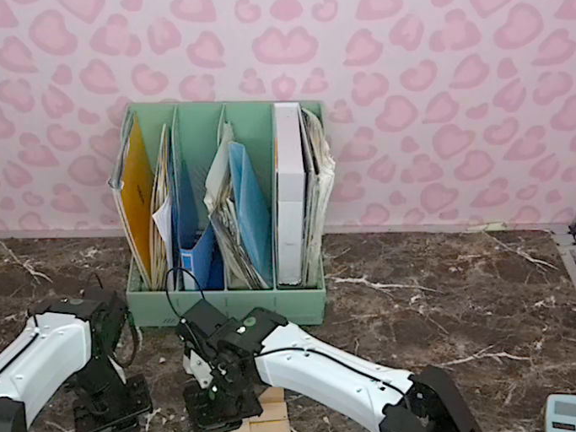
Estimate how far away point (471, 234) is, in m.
1.23
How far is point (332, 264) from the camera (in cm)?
118.2
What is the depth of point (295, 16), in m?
0.95
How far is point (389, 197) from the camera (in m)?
1.22
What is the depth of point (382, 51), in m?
1.00
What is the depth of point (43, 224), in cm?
126.6
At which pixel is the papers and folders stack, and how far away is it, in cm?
(205, 209), 95.7 cm
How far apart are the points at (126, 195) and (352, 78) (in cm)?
41.5
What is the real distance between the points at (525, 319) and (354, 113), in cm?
46.6
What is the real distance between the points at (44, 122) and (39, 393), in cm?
65.2
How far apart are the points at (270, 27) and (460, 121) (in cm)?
37.4
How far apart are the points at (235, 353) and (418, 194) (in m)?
0.64
